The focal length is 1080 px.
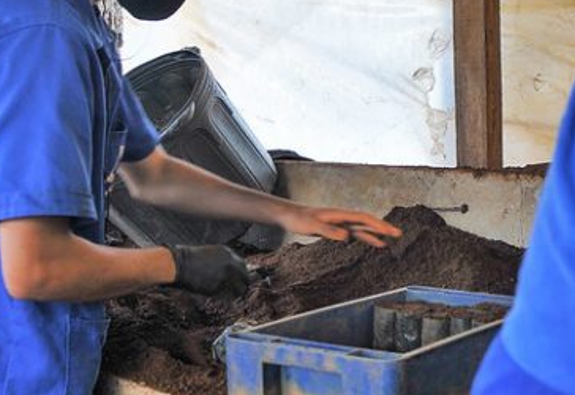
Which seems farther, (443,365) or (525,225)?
(525,225)

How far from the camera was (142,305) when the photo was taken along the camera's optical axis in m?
3.00

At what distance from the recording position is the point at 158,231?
3904 millimetres

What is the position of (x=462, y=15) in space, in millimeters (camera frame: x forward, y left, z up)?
(4008, -653, 685)

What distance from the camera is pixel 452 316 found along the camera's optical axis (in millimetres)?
2370

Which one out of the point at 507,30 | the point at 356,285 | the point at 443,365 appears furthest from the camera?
the point at 507,30

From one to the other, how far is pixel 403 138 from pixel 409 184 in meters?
1.70

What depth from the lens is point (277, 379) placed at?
86.1 inches

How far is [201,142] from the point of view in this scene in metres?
4.00

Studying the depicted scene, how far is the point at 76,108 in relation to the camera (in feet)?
6.54

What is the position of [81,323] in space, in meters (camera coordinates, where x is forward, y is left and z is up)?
(2.21, 0.41, -0.25)

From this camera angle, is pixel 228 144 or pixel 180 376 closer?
pixel 180 376

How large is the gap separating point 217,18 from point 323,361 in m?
4.55

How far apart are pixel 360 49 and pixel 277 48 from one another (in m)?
0.64

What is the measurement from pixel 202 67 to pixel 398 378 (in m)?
2.30

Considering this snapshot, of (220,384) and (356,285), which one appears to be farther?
(356,285)

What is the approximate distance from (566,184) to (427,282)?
2329 mm

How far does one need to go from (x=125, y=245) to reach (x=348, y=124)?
2.10m

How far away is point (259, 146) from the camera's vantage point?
14.1ft

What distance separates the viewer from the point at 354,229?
2.52 metres

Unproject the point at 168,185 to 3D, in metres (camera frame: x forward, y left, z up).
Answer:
(2.82, 0.30, 0.03)

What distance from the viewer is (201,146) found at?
13.1 feet

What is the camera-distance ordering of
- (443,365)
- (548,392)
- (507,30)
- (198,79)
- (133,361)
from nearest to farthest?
(548,392) < (443,365) < (133,361) < (198,79) < (507,30)
